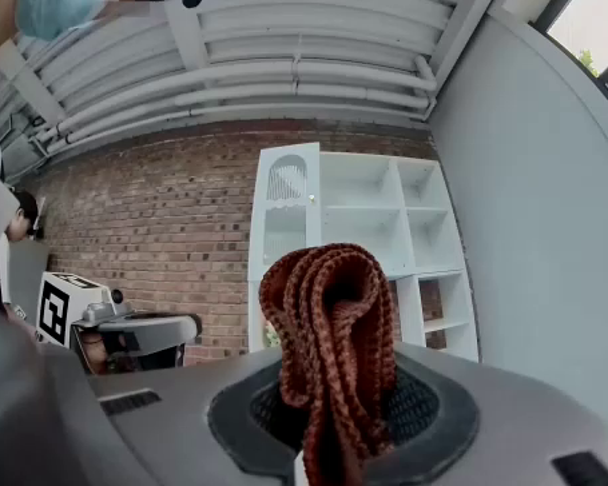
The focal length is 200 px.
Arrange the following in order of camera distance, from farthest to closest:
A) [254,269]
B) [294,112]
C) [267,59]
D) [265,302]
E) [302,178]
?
[294,112] → [267,59] → [302,178] → [254,269] → [265,302]

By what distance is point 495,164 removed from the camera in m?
0.812

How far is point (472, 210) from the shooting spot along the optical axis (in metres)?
1.048

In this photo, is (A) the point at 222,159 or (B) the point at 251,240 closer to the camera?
(B) the point at 251,240

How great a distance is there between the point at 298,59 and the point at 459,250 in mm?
1505

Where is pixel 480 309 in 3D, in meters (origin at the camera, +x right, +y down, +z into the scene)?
(1.124, 0.450, 0.970)

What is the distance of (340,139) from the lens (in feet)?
4.697

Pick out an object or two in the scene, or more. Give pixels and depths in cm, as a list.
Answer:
- cloth (330, 325): 6.8 cm

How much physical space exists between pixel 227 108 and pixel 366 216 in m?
1.349

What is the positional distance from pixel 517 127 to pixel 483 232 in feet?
2.207

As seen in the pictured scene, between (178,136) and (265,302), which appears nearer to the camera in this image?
(265,302)

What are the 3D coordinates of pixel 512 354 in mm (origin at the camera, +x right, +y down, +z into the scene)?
(1121, 653, 670)

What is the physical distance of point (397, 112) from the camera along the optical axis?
1321 millimetres

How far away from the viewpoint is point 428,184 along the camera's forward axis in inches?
41.95

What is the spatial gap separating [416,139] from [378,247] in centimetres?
111.5

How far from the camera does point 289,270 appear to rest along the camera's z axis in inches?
3.42

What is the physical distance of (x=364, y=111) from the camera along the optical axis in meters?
1.453

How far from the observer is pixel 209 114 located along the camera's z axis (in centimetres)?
149.2
